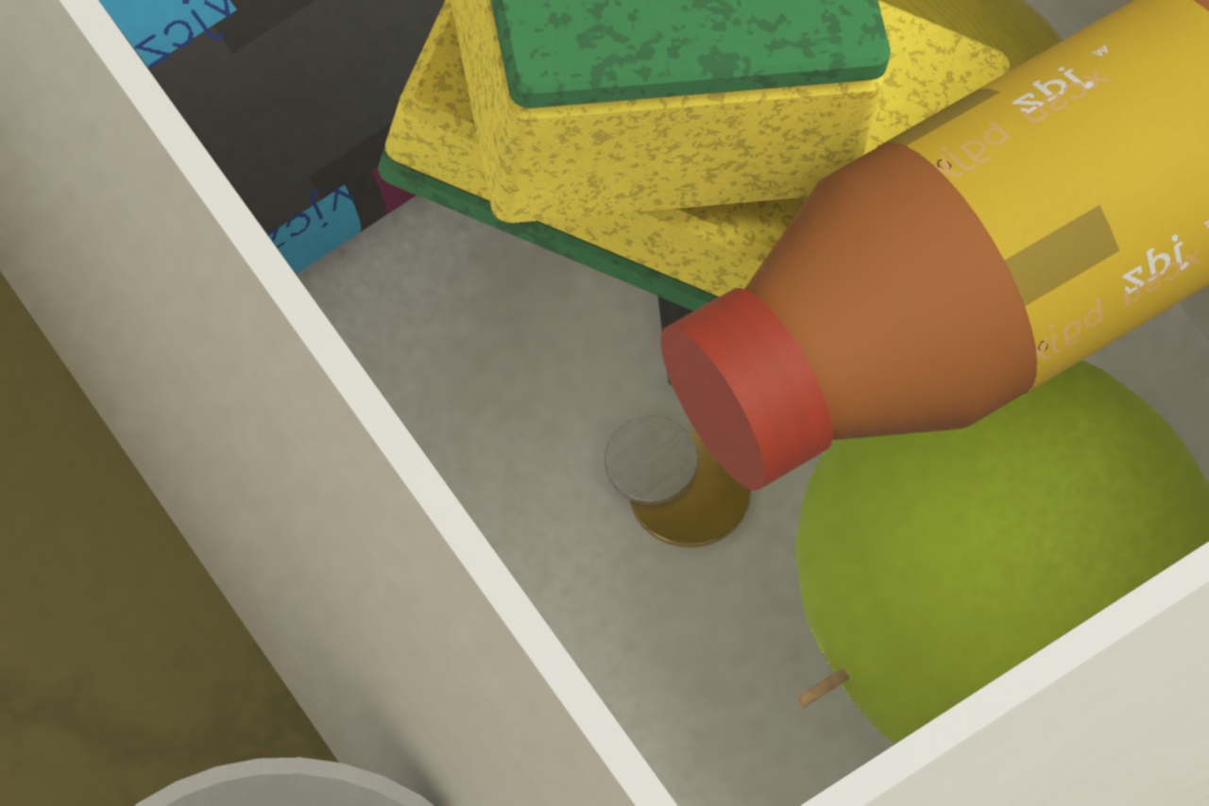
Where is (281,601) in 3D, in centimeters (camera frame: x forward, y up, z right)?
(84.1, -3.7, -6.0)

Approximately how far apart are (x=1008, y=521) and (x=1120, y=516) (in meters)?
0.021

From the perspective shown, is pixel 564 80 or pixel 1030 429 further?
pixel 1030 429

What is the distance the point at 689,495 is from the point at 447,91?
169 millimetres

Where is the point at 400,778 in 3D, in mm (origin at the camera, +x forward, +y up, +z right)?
(831, -69, -38)

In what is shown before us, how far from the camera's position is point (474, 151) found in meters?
0.759

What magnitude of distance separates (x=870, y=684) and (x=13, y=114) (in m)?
0.189

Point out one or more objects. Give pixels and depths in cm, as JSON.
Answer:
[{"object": "coin", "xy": [651, 460], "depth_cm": 90.7}]

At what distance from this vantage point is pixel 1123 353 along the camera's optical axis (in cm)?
92.0

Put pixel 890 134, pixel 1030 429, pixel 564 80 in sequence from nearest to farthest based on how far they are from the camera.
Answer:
1. pixel 564 80
2. pixel 890 134
3. pixel 1030 429

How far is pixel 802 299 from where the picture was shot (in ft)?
2.345

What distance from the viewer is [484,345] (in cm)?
92.2

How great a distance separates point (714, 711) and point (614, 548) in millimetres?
40

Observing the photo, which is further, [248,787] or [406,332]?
[406,332]

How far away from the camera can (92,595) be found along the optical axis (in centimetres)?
90.3

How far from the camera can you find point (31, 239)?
0.871 metres

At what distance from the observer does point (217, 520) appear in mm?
856

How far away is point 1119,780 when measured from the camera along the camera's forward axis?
732 mm
